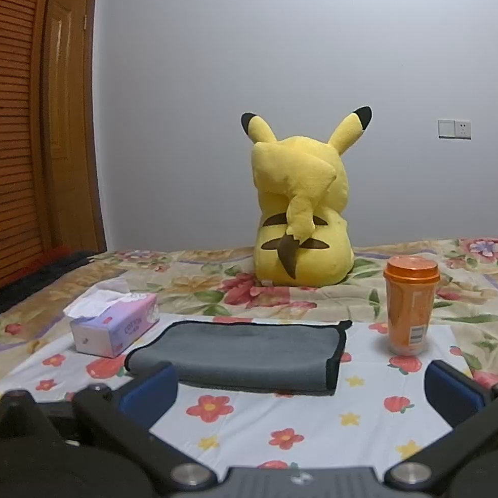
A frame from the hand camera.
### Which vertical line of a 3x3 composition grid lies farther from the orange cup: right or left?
left

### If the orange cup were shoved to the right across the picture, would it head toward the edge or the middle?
the edge

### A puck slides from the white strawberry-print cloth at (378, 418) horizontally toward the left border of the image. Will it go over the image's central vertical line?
yes

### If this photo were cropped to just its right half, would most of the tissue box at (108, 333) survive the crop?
no

